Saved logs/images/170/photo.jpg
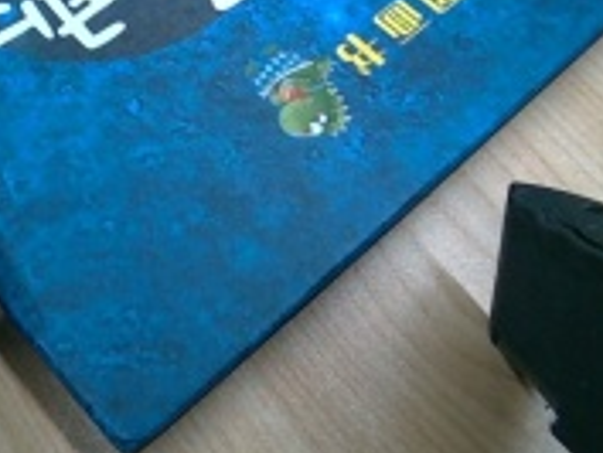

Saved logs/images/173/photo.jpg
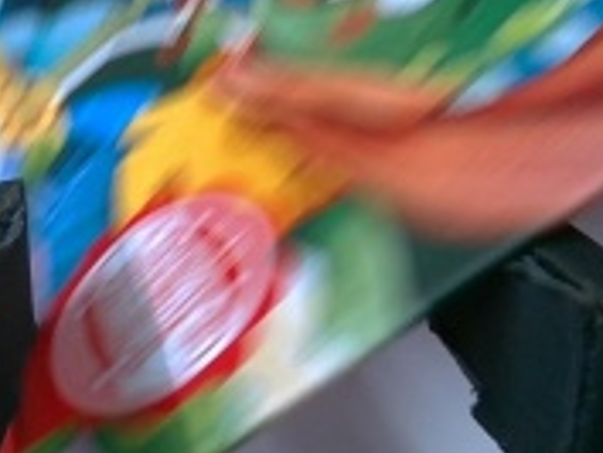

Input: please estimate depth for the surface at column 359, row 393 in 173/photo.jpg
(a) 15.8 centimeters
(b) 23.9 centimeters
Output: (a) 15.8 centimeters
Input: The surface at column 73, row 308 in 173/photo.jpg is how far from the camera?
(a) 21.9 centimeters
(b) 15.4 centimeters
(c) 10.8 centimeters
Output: (c) 10.8 centimeters
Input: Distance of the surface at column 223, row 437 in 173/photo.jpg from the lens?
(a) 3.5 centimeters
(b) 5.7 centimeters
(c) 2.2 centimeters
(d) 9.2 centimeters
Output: (d) 9.2 centimeters
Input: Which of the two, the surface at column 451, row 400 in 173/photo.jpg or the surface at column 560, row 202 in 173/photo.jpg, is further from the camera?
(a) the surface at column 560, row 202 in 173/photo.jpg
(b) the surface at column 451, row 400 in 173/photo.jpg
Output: (b) the surface at column 451, row 400 in 173/photo.jpg
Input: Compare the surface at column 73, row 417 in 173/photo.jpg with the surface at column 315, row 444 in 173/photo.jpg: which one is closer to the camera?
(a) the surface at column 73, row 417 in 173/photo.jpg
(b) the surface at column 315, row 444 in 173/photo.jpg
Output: (a) the surface at column 73, row 417 in 173/photo.jpg
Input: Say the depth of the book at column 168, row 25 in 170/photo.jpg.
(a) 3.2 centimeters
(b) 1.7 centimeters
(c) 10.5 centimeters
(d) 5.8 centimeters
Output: (c) 10.5 centimeters
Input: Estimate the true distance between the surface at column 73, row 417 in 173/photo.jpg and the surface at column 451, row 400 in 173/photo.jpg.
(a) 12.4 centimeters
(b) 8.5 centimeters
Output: (b) 8.5 centimeters
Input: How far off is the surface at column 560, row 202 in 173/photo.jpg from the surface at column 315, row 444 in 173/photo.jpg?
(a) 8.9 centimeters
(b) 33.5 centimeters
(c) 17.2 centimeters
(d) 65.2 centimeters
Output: (a) 8.9 centimeters
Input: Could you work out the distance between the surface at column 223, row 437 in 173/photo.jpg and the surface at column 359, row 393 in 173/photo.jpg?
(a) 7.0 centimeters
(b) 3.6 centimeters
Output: (a) 7.0 centimeters
